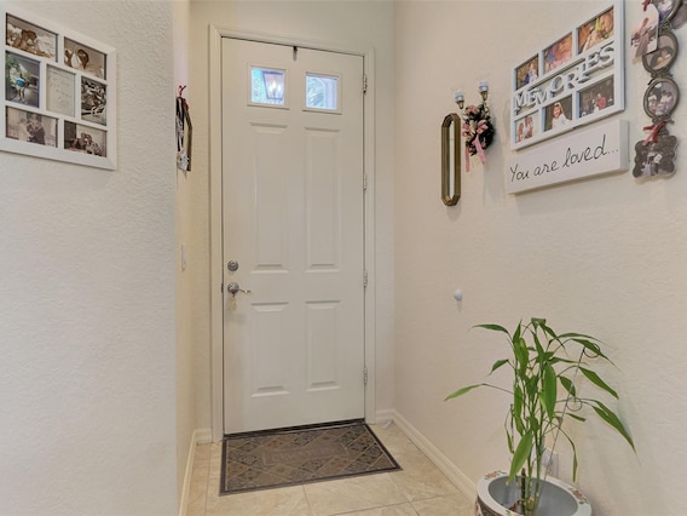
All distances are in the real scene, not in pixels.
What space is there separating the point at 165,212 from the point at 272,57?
59.6 inches

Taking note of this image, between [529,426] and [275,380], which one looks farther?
[275,380]

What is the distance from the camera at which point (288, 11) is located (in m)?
2.53

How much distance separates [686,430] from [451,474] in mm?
1222

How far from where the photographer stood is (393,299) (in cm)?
275

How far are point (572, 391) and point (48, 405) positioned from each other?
1489 millimetres

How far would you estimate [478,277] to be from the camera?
1.84m

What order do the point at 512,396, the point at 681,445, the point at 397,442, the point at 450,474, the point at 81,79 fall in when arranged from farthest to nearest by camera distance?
the point at 397,442 → the point at 450,474 → the point at 512,396 → the point at 81,79 → the point at 681,445

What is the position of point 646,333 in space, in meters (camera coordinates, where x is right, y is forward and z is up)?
(0.81, 1.11, -0.20)

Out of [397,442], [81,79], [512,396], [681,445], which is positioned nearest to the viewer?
[681,445]

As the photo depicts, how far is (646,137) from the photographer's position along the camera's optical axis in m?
1.09

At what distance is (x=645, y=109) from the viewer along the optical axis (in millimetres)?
1092

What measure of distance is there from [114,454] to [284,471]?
3.27 feet

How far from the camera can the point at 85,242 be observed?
1261 mm

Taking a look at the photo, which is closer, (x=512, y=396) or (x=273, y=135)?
(x=512, y=396)

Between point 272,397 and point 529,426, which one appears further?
point 272,397

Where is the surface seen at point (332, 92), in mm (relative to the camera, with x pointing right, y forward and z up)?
(-71, 2641, 1041)

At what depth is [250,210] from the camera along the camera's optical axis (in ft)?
8.17

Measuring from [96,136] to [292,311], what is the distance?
154 cm

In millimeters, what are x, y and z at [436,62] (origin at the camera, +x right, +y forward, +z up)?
(485, 2188, 1023)

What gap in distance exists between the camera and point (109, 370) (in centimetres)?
132

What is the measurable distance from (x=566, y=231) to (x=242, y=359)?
1879 mm

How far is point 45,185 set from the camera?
1179 millimetres
